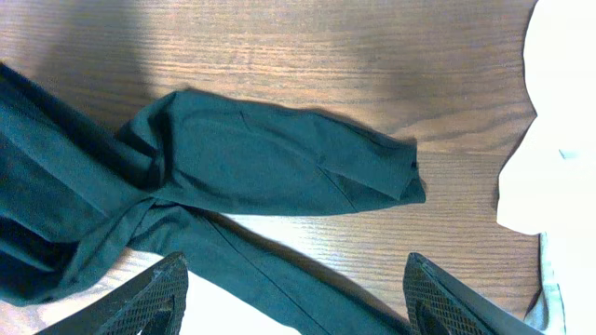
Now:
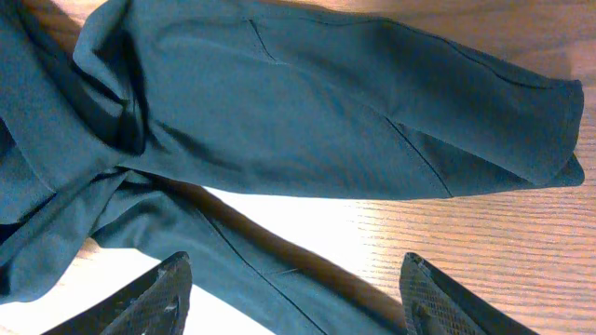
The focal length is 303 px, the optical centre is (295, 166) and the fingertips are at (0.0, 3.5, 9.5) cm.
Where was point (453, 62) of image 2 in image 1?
[348, 135]
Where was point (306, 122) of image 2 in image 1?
[270, 169]
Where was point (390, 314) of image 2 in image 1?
[337, 282]
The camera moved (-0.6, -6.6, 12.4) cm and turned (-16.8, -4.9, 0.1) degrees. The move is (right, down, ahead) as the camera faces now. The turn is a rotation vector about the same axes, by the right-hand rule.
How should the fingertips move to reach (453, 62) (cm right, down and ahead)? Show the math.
In image 1: (348, 135)
Lens distortion: small
Corrected for the turn = (348, 135) rotated by (16.8, 4.9, -0.1) degrees = (381, 38)
Shift in x = 381 - 453 = -72 px
Pixels from centre = 381 - 295 = 86 px
Depth = (focal length * move right - pixels from centre * move ahead) / shift = (303 * (-0.6) - 86 * 12.4) / (-72) = (-181.8 - 1066.4) / (-72) = -1248.2 / (-72) = 17.3 cm
Right of the camera = (x - centre x) * depth / focal length = (453 - 295) * 17.3 / 303 = 9.0 cm
Down from the camera = (y - centre y) * depth / focal length = (62 - 166) * 17.3 / 303 = -5.9 cm
Offset = (right, down, depth) - fingertips = (9.0, -5.9, 17.3) - (0.0, 3.5, 9.5) = (9.0, -9.4, 7.8) cm
Between the fingers? no
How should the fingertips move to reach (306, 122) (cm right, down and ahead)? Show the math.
In image 1: (270, 169)
Lens distortion: small
Corrected for the turn = (270, 169) rotated by (16.8, 4.9, -0.1) degrees = (296, 78)
Shift in y = 78 - 122 = -44 px
Pixels from centre = 78 - 166 = -88 px
Depth = (focal length * move down - pixels from centre * move ahead) / shift = (303 * (-6.6) - (-88) * 12.4) / (-44) = (-1999.8 - (-1091.2)) / (-44) = -908.6 / (-44) = 20.7 cm
Right of the camera = (x - centre x) * depth / focal length = (306 - 295) * 20.7 / 303 = 0.8 cm
Down from the camera = (y - centre y) * depth / focal length = (122 - 166) * 20.7 / 303 = -3.0 cm
Offset = (right, down, depth) - fingertips = (0.8, -3.0, 20.7) - (0.0, 3.5, 9.5) = (0.8, -6.5, 11.2) cm
Between the fingers? no
